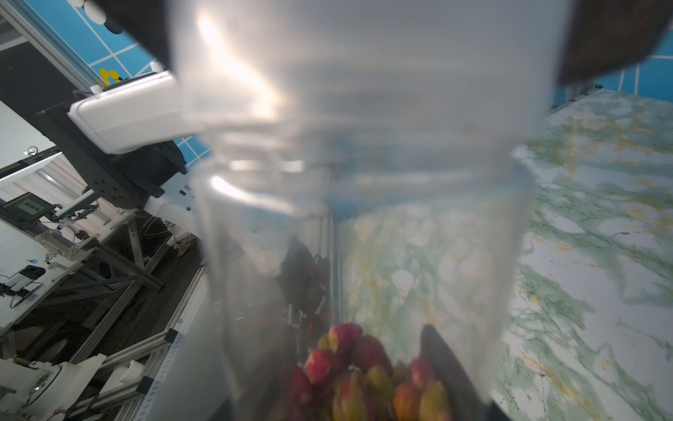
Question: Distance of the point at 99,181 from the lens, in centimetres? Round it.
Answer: Around 27 cm.

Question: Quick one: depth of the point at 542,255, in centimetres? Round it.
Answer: Roughly 36 cm from the viewpoint.

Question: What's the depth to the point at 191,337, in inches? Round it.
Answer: It's 24 in away.

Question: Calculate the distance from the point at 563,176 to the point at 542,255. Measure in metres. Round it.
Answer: roughly 0.18 m

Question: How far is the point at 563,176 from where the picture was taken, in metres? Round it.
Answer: About 0.44 m from the camera.

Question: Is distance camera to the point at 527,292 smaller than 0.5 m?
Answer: Yep.

